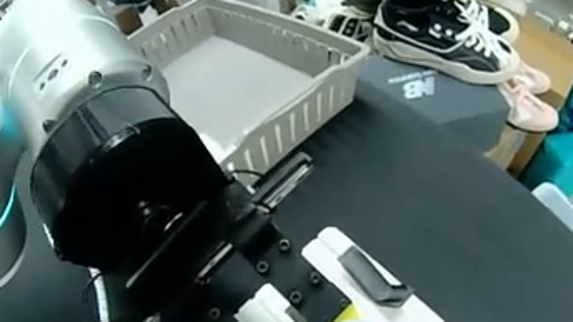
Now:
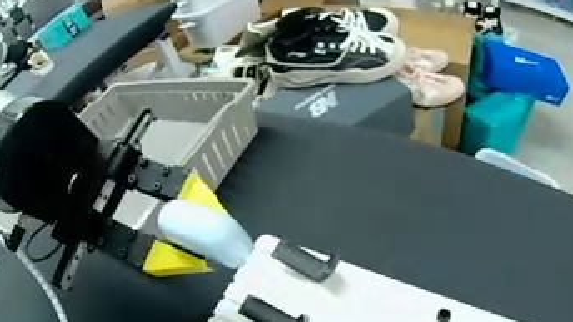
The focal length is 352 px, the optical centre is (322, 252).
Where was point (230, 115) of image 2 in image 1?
[334, 78]
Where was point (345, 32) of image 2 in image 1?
[465, 23]
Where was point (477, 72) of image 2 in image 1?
[568, 106]
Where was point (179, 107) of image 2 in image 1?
[271, 43]
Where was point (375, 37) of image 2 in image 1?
[493, 40]
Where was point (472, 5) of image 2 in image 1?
out of view
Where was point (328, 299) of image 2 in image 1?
out of view
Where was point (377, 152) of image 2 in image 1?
[472, 176]
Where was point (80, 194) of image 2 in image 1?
moved
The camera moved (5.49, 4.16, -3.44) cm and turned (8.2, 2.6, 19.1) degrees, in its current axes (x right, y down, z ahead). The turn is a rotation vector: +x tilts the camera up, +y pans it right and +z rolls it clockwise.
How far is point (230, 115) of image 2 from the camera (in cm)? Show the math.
In image 1: (334, 78)
Lens distortion: too large to triangulate
Estimated depth ≈ 39.5 cm
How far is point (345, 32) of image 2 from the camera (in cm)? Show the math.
In image 1: (465, 23)
Lens distortion: too large to triangulate
Estimated depth ≈ 63.0 cm
